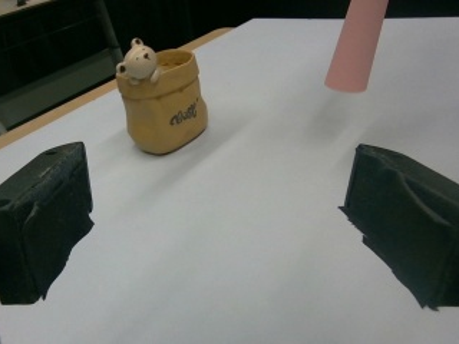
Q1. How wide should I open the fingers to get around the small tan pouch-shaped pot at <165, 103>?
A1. Roughly 2.9 inches

